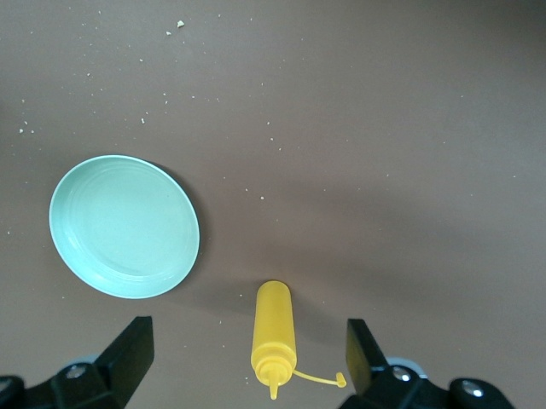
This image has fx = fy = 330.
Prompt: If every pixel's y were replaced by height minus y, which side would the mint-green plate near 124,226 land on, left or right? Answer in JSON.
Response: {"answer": "left"}

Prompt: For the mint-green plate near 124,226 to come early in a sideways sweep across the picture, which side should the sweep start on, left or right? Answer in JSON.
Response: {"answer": "left"}

